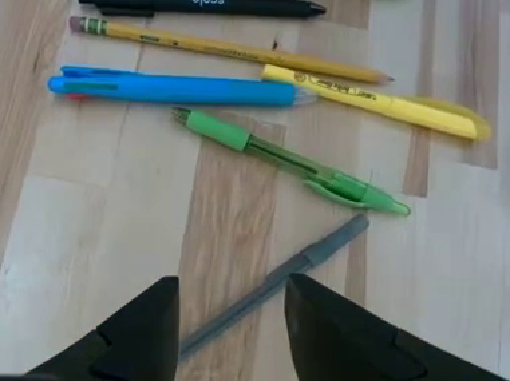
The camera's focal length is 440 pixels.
Operator: Suppose a haze effect is added that grows stronger toward the bottom of the picture; which of the blue pen located at (83, 82) or the pencil located at (83, 24) looks hazier?
Robot: The blue pen.
Operator: From the camera's spot, on which side of the green pen located at (328, 182) should I tell someone to look for the yellow marker located at (438, 115), right or left?
Robot: Right.
Operator: If the photo were cut vertically halfway between the yellow marker located at (438, 115) and the grey pen located at (316, 254), would the grey pen located at (316, 254) be on the left or right piece?
Robot: Left.
Operator: With the camera looking straight north, which compass direction, west or east, leads from the grey pen located at (316, 254) toward the black pen located at (117, 2)?
Robot: West.
Operator: If pixels are streamed from the bottom row upward, does the blue pen located at (83, 82) arrive after the pencil located at (83, 24)?
Robot: No.
Operator: Which way should the blue pen located at (83, 82) slide to get closer to the centre of the photo, left or right?
Robot: Right.
